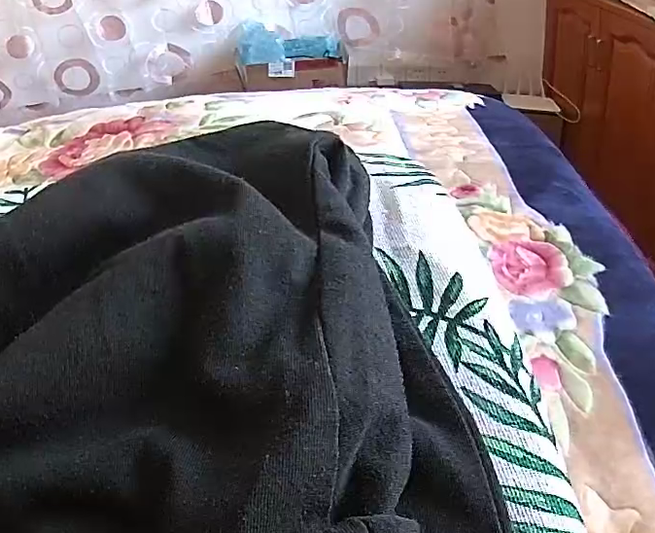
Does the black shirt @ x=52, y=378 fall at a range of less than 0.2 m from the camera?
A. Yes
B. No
A
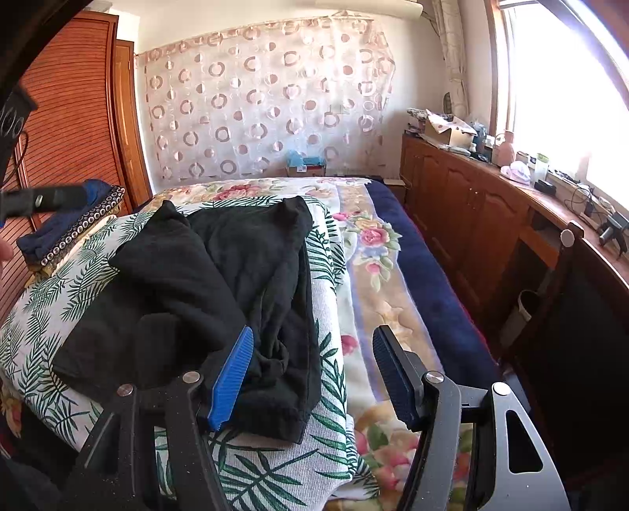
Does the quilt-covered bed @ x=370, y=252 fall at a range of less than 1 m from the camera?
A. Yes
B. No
A
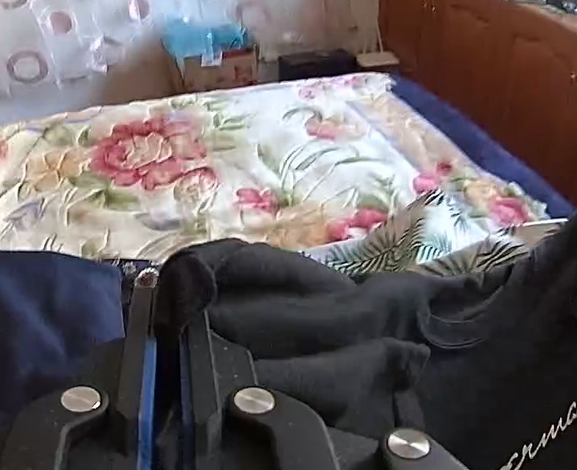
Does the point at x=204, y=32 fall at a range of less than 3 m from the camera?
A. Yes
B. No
A
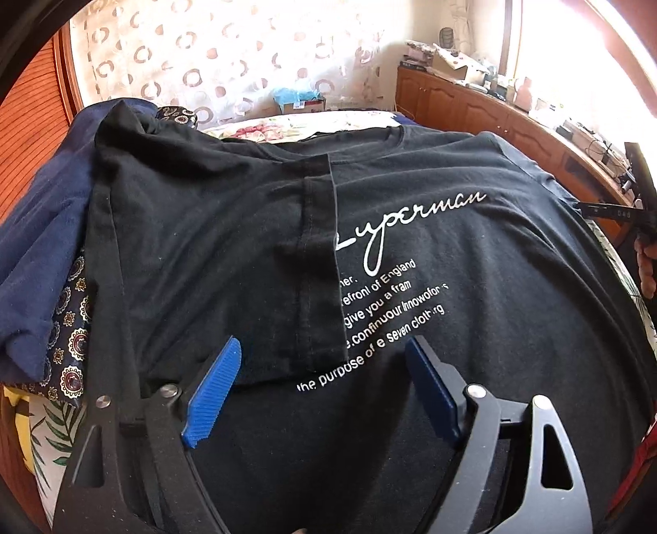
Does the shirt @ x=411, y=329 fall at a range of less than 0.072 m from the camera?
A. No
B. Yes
A
